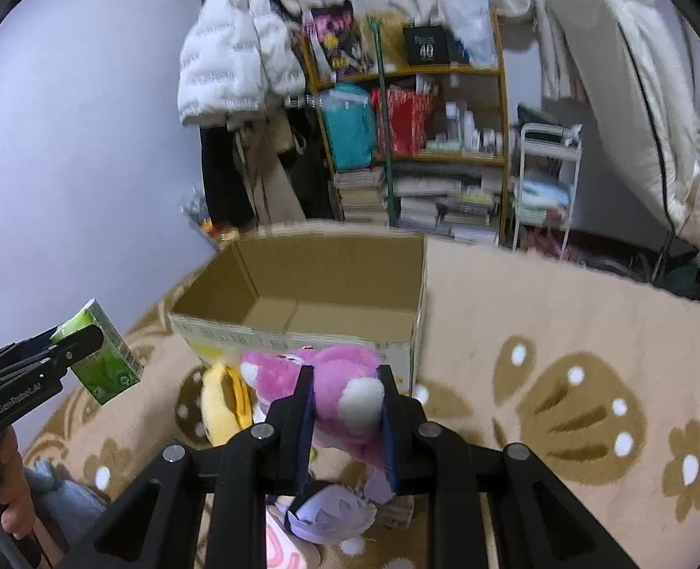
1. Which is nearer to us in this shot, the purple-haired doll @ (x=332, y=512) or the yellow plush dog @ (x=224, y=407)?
the purple-haired doll
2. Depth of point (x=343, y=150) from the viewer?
1019 millimetres
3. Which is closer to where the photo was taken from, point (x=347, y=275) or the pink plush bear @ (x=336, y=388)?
the pink plush bear @ (x=336, y=388)
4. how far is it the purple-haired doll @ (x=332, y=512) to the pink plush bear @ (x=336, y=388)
130 millimetres
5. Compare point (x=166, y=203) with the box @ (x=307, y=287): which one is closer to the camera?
the box @ (x=307, y=287)
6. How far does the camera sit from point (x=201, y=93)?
665 millimetres
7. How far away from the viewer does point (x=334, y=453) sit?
243 millimetres
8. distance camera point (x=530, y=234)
995 millimetres
